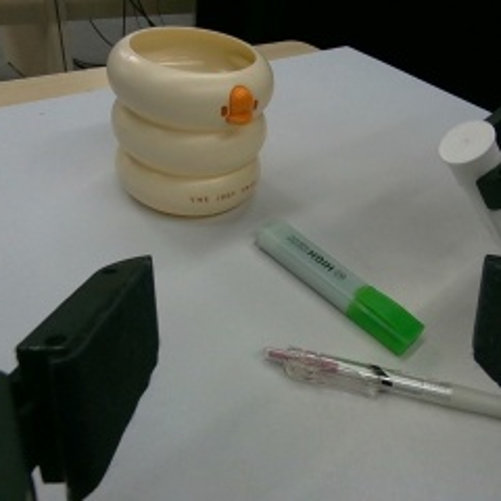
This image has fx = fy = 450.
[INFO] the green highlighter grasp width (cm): 2
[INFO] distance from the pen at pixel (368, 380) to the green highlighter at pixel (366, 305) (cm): 5
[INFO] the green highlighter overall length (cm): 12
